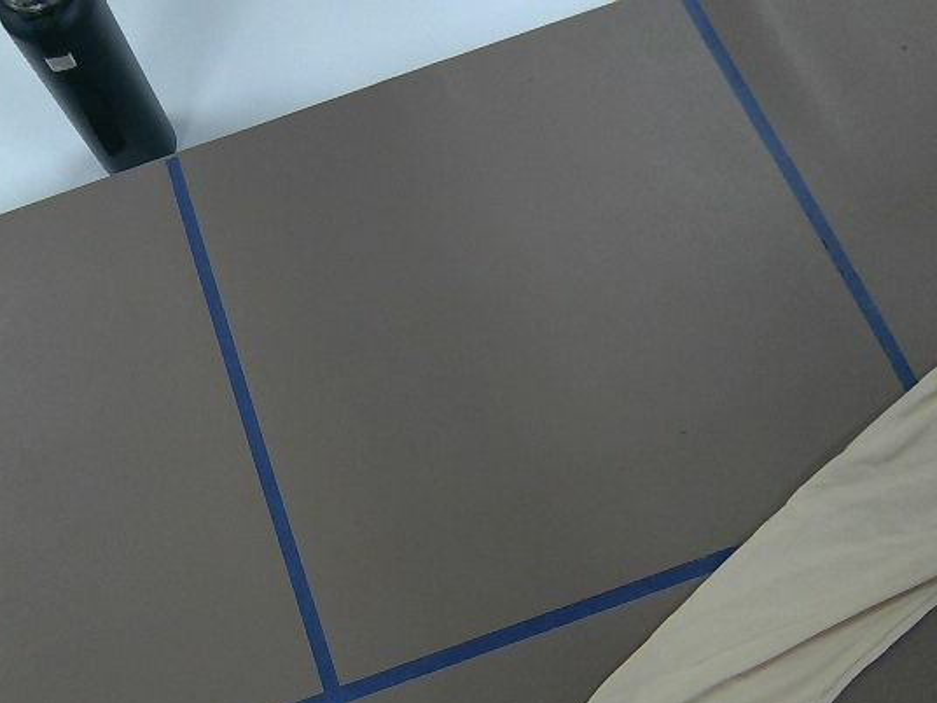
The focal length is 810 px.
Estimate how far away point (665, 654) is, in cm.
46.9
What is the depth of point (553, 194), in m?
0.563
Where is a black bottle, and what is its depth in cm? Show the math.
Position in the image: (72, 42)
Edge pixels: (55, 97), (128, 45)
Span in the image = sqrt((128 - 55)^2 + (97 - 45)^2) = 90 px
Physical span ≈ 6.6 cm
Depth = focal length * physical span / span in the image = 810 * 6.6 / 90 = 59.4 cm
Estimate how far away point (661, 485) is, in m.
0.501
